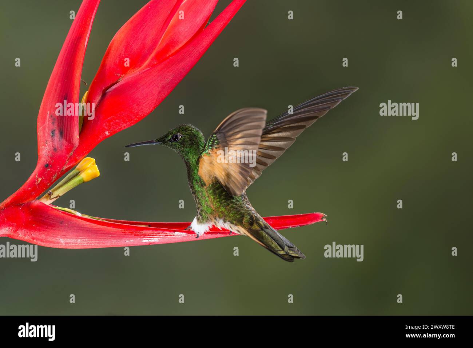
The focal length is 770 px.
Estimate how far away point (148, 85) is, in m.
0.365
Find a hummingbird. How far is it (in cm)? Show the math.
Pixel: (241, 164)
Edge pixels: (187, 228), (345, 87)
Apparent span = sqrt((345 - 187)^2 + (228 - 87)^2) = 212 px
Real span: about 10.7 cm
Depth = focal length * real span / apparent span = 770 * 10.7 / 212 = 38.9 cm
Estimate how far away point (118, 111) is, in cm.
37.9
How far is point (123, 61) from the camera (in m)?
0.387
